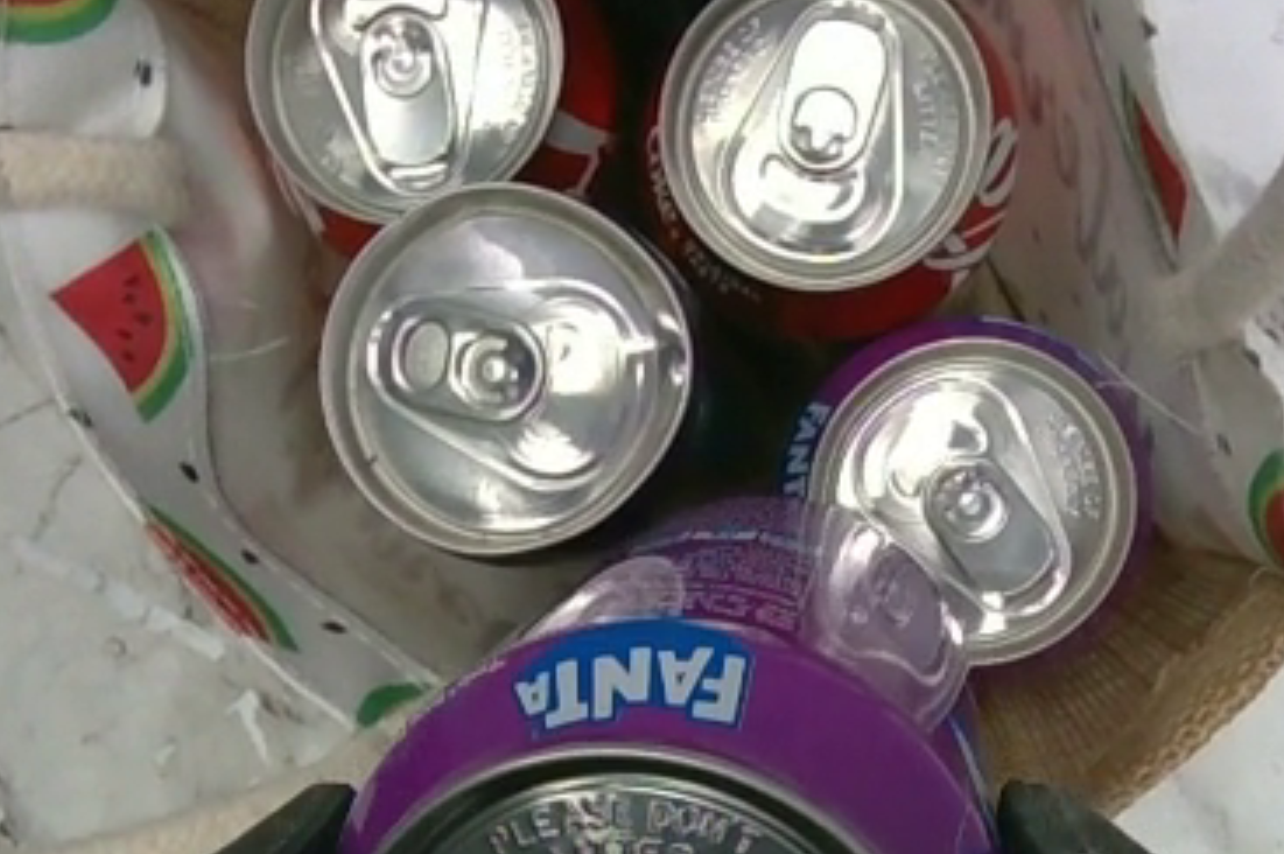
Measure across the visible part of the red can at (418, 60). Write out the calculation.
Real size ≈ 6.0 cm
Edges: (251, 103), (601, 14)
Size in pixels = √((601 - 251)² + (103 - 14)²) = 361 px
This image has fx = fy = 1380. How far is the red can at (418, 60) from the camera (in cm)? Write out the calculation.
Depth = focal length × real size / size in pixels = 1380 × 6.0 / 361 = 22.9 cm
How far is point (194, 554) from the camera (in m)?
0.234
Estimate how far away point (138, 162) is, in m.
0.223
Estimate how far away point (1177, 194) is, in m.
0.194
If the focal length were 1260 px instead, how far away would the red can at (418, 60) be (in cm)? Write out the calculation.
Depth = focal length × real size / size in pixels = 1260 × 6.0 / 361 = 20.9 cm
